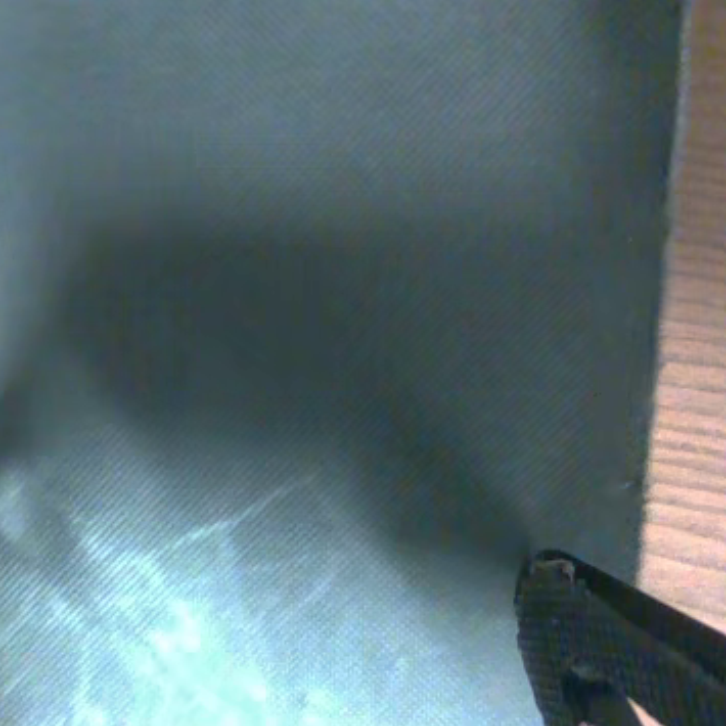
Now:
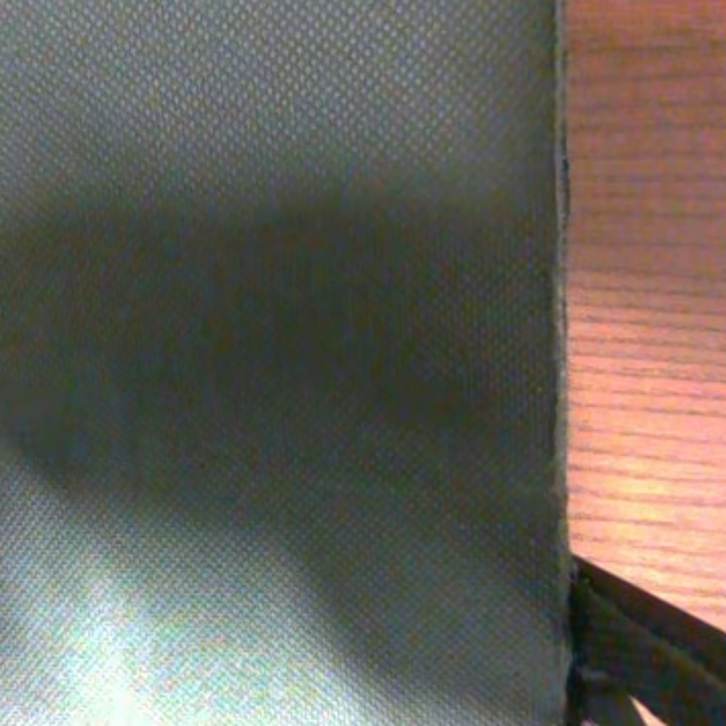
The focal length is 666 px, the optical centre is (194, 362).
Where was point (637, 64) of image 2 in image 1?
out of view
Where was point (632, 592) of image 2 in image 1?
on the gripper
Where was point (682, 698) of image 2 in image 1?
on the gripper
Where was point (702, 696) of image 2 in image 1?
on the gripper
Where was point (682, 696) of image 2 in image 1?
on the gripper
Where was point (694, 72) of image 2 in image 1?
out of view
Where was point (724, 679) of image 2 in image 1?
on the gripper
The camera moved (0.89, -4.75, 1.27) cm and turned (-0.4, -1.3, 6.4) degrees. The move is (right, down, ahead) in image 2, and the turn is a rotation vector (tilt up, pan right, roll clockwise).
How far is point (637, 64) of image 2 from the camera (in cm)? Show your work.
Match in image 1: out of view, so can't triangulate
Estimated depth ≈ 13.4 cm
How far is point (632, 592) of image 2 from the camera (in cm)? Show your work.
Match in image 1: it moves with the camera, so can't triangulate
Estimated depth ≈ 7.8 cm
